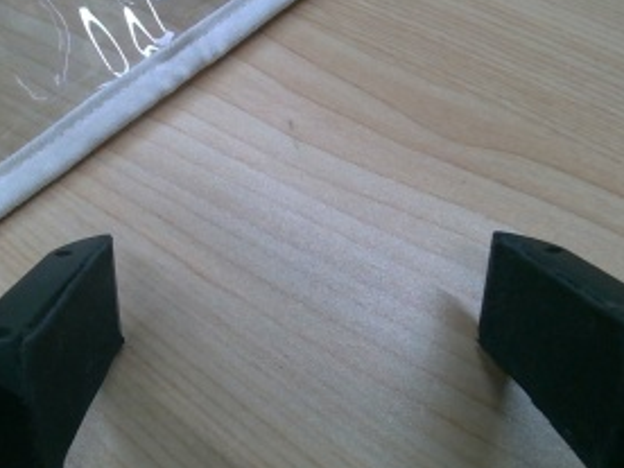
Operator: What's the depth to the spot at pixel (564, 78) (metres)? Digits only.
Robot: 0.160
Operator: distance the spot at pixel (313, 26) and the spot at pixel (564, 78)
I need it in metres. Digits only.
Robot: 0.080
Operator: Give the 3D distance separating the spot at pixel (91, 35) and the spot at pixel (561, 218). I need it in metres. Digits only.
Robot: 0.150
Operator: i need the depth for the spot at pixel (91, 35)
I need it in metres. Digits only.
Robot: 0.150
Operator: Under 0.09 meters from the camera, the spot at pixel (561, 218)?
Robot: no
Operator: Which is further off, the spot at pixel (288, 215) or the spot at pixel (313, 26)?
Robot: spot at pixel (313, 26)
